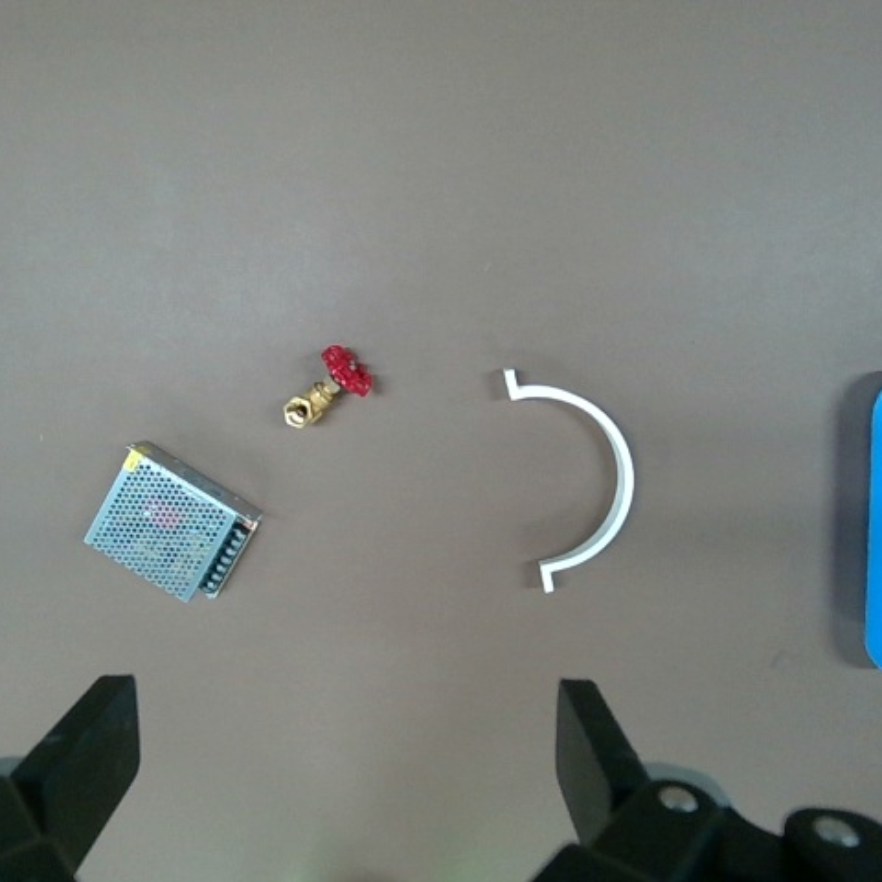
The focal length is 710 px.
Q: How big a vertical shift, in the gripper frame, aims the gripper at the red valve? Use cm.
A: It's 8.5 centimetres up.
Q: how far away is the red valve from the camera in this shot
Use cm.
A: 59.0 centimetres.
